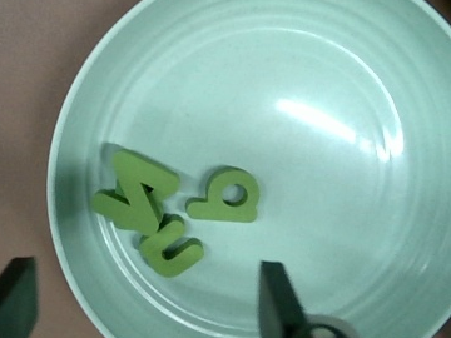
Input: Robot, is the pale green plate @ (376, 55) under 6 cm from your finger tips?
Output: No
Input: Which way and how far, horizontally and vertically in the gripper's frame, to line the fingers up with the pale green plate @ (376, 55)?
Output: 10.1 cm right and 8.1 cm up
